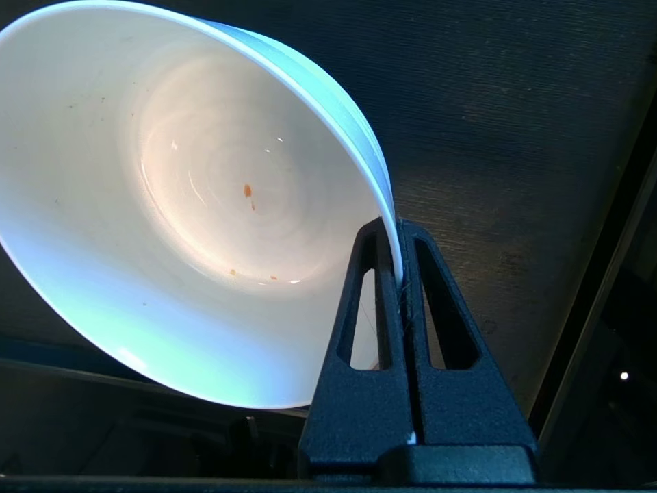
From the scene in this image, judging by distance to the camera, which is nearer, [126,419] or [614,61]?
[614,61]

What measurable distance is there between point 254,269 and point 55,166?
0.246 feet

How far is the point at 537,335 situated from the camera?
20.1 centimetres

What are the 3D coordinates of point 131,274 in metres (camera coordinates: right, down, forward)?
(-0.073, 0.011, 0.170)

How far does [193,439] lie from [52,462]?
10.8 centimetres

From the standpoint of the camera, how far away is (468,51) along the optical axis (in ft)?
0.538

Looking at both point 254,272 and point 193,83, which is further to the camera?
point 254,272

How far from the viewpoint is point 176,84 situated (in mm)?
150

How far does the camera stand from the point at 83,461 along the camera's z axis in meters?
0.289

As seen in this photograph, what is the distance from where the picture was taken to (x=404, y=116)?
17.6 cm

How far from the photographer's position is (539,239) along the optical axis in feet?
0.600

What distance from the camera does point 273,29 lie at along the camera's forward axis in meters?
0.173

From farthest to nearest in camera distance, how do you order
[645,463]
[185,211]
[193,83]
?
[645,463]
[185,211]
[193,83]

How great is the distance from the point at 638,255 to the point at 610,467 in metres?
0.125

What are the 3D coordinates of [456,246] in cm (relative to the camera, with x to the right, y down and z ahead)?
(5.7, 0.0, 19.1)

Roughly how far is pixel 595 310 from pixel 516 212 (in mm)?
63

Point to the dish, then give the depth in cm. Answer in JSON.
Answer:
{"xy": [144, 205], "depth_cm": 17.1}

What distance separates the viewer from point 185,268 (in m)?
0.180
